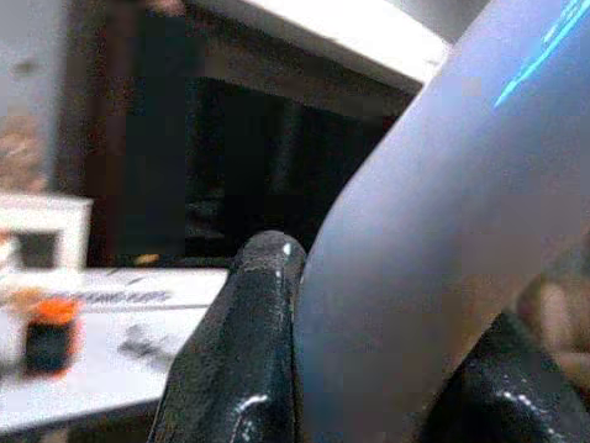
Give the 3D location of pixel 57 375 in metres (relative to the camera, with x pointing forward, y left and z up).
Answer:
(0.666, 0.311, -0.202)

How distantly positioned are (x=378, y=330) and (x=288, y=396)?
0.042 feet

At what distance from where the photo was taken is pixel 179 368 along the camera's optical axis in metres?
0.063

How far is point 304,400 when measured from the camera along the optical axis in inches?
2.56

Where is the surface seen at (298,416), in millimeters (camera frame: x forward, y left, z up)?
(66, 0, -26)

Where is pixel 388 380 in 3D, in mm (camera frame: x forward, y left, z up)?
(61, -11, -19)

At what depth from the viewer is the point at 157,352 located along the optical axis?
79.0cm

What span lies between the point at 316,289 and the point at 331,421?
1.7 cm

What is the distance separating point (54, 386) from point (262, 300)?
26.94 inches

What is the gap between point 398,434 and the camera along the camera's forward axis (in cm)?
6.4

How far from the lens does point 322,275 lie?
2.47 inches

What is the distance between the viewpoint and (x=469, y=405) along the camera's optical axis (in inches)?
2.26

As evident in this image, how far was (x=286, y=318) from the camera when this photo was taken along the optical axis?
0.221 ft

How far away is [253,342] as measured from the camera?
2.41 inches

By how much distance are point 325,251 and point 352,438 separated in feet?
0.079

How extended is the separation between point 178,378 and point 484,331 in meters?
0.037

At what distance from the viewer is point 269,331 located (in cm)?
6.3
